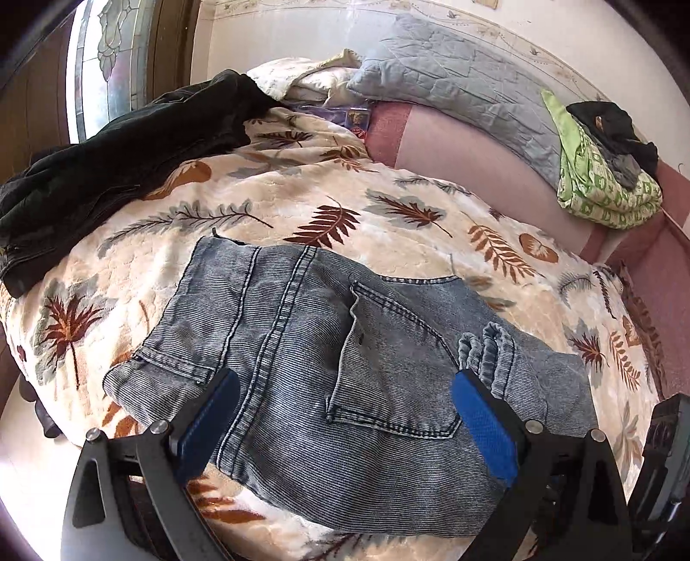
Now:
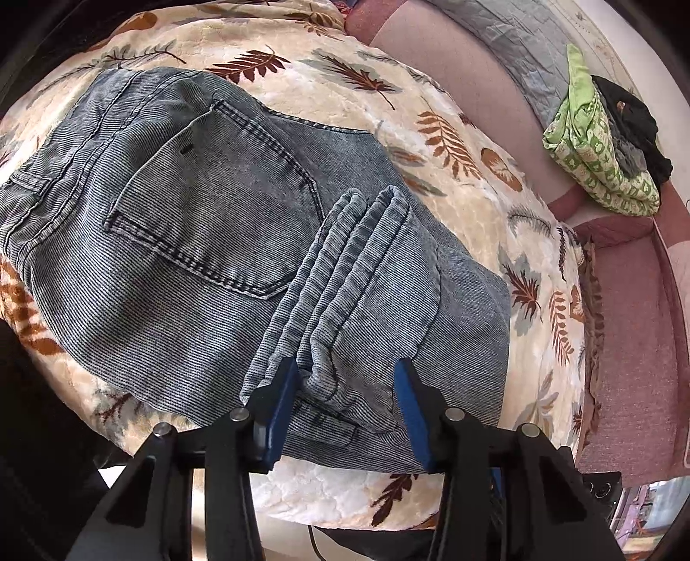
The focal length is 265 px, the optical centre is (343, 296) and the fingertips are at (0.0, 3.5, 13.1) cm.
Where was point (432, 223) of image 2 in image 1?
[521, 337]
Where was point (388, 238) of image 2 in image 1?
[507, 366]
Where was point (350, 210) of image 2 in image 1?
[474, 353]
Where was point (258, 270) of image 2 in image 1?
[439, 419]
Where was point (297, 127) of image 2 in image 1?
[408, 289]
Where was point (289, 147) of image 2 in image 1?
[418, 314]
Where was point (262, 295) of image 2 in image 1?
[448, 435]
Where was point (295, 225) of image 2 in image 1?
[447, 378]
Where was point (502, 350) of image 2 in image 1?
[588, 407]
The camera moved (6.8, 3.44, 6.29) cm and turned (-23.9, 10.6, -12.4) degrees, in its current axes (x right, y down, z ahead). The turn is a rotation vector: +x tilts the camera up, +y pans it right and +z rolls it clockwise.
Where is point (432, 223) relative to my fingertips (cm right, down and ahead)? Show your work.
In image 1: (521, 337)
Lens distortion: too large to triangulate
Depth ≈ 21.7 cm
Right of the camera ≈ 7.8 cm
Down from the camera ≈ -6.4 cm
Offset = (right, down, depth) − fingertips = (7.8, -6.4, 21.7) − (0.0, 3.5, 13.1) = (7.8, -9.9, 8.6) cm
Is that point where the fingertips would close? no
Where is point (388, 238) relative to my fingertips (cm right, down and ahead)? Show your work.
In image 1: (507, 366)
Lens distortion: too large to triangulate
Depth ≈ 16.3 cm
Right of the camera = (x − centre x) × depth ÷ focal length = (388 − 343) × 16.3 ÷ 265 = 2.8 cm
Down from the camera = (y − centre y) × depth ÷ focal length = (238 − 296) × 16.3 ÷ 265 = -3.6 cm
Offset = (right, down, depth) − fingertips = (2.8, -3.6, 16.3) − (0.0, 3.5, 13.1) = (2.8, -7.1, 3.2) cm
Is that point where the fingertips would close? no
